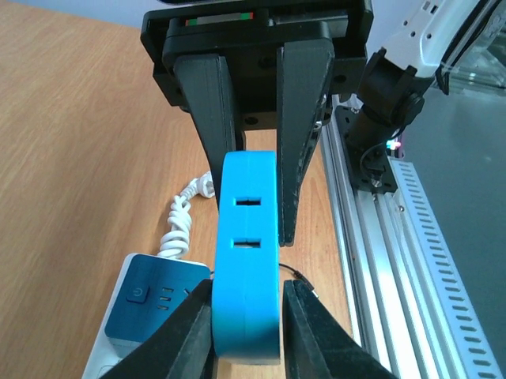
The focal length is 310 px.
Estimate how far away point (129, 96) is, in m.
0.485
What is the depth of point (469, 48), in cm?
70.1
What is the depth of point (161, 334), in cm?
6.3
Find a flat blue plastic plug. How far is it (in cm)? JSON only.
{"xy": [247, 238], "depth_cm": 8.3}
